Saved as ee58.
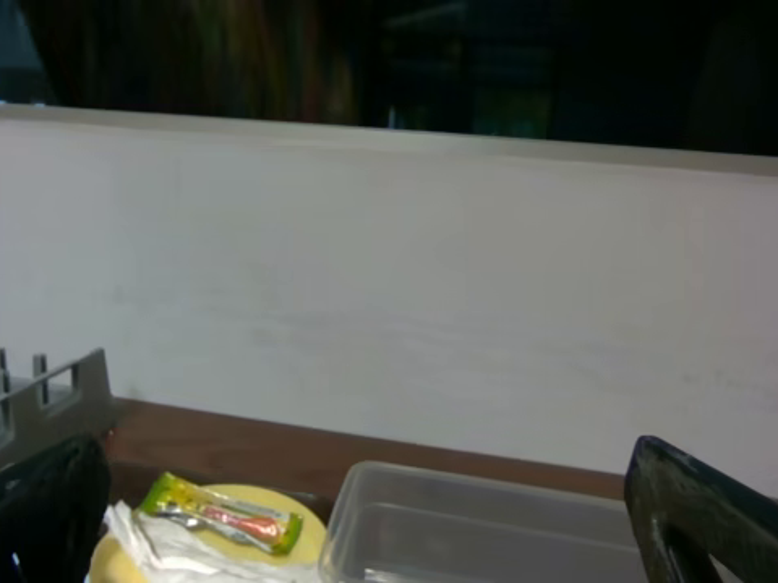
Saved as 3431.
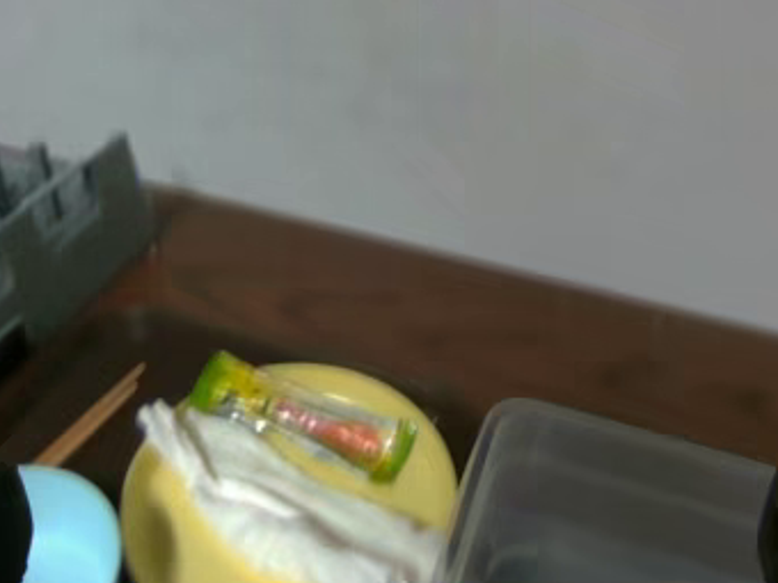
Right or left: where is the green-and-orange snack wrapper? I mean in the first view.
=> left
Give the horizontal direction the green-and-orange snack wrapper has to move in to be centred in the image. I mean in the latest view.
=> right
